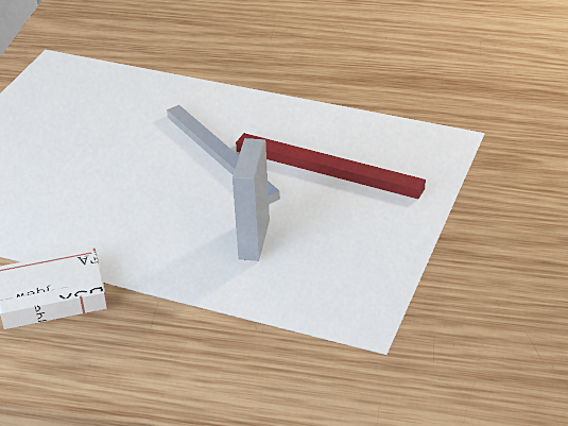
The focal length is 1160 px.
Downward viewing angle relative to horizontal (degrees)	39
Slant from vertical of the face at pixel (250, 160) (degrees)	90
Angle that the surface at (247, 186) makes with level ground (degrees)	90
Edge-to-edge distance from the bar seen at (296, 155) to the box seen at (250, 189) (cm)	6.3
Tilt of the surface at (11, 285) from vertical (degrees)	90
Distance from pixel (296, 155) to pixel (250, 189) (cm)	12.0
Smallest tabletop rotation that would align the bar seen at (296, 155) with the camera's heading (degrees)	63
